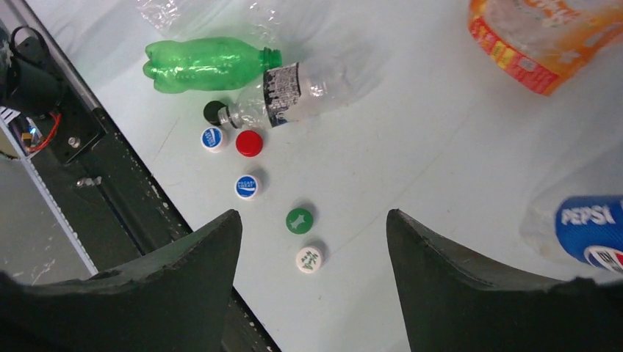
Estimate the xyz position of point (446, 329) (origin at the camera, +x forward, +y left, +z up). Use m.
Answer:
(0.080, -0.034, -0.039)

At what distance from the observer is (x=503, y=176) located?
0.35 meters

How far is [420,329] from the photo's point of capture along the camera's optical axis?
100mm

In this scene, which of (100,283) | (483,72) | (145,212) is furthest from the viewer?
(145,212)

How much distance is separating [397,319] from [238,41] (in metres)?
0.36

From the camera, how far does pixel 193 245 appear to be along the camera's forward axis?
0.322 ft

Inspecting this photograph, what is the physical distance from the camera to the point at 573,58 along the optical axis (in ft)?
0.95

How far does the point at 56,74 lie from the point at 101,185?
0.566 feet

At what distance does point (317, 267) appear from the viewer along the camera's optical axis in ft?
1.14

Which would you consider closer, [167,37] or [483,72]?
[483,72]

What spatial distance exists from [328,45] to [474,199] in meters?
0.25

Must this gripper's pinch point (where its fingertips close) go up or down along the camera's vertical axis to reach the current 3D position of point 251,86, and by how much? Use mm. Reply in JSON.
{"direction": "up", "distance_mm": 117}

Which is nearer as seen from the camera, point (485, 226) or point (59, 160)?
point (485, 226)

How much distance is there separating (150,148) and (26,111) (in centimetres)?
15.8

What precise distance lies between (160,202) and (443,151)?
0.35 metres

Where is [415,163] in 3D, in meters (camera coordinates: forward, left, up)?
(0.361, -0.116, 0.014)

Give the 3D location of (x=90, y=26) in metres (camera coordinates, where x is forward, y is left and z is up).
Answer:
(0.450, 0.322, 0.217)

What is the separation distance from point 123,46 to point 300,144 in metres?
0.29

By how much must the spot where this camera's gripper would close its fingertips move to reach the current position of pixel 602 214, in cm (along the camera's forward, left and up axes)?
(6.8, -20.1, -0.9)

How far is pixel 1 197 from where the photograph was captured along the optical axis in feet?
1.40

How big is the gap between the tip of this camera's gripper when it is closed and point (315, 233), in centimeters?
22.1

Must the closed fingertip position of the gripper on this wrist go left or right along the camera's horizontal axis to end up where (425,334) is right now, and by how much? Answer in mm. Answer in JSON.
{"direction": "right", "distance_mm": 35}

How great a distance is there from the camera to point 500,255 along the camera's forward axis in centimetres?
33.5

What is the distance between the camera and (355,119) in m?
0.38

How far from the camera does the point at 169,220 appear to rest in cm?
38.9

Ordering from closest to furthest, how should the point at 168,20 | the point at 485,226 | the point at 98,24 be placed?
1. the point at 485,226
2. the point at 168,20
3. the point at 98,24

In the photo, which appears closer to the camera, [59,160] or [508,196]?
[508,196]
